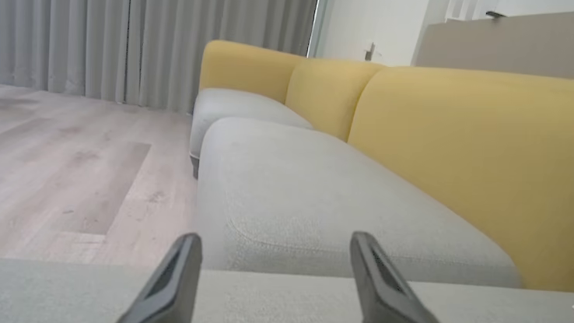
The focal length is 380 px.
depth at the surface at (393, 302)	3.0in
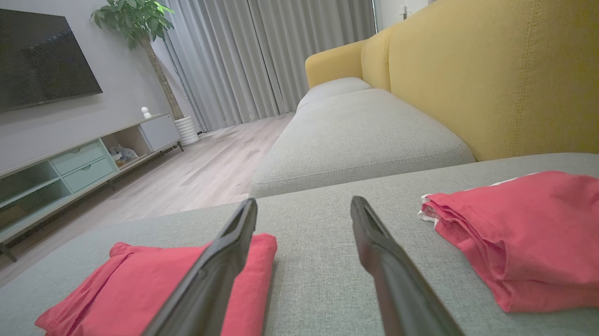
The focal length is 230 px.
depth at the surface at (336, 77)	102.7in
